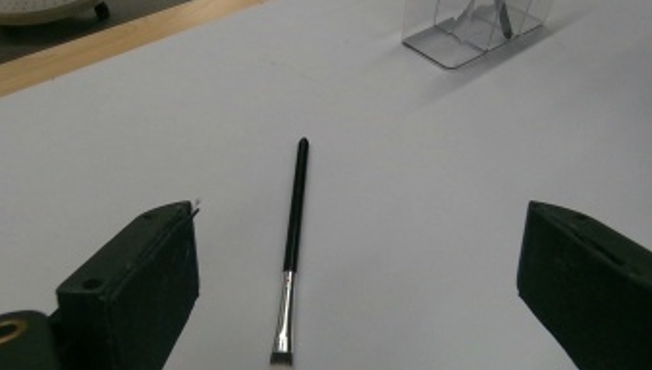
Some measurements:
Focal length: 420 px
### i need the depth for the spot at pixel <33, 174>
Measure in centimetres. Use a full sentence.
The distance between the lens and the spot at pixel <33, 174> is 26.4 cm.

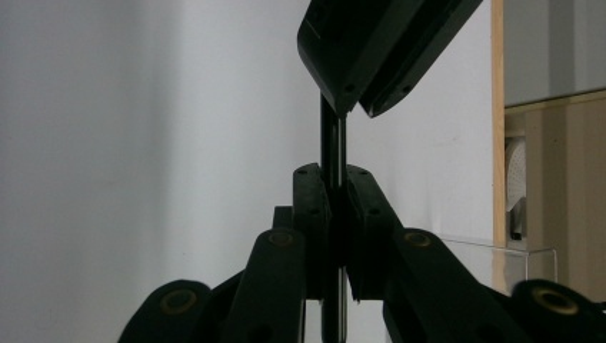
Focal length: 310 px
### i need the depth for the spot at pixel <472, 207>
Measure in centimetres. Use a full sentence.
The distance between the lens and the spot at pixel <472, 207> is 36.9 cm.

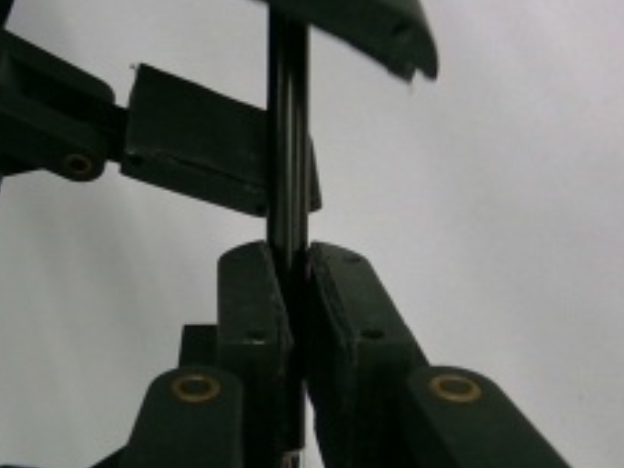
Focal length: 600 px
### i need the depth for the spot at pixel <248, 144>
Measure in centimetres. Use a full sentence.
The distance between the lens and the spot at pixel <248, 144> is 10.1 cm.

